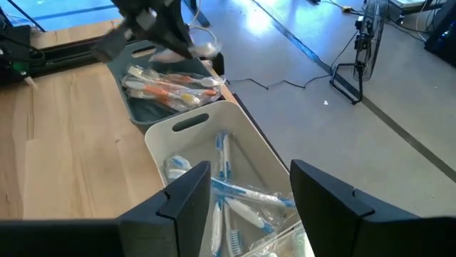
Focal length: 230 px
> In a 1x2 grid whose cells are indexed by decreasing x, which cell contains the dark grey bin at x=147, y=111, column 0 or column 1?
column 1
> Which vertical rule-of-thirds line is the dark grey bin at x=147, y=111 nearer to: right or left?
left
